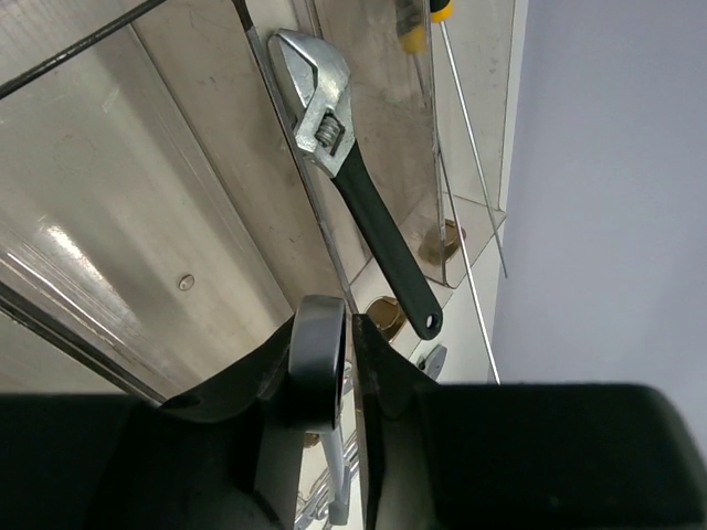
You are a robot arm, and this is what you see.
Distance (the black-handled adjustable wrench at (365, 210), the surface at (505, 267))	0.47 meters
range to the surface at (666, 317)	0.55 meters
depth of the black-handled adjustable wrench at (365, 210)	0.22 meters
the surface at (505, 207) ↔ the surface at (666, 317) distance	0.25 meters
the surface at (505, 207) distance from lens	0.55 meters
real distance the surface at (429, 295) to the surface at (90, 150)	0.19 meters
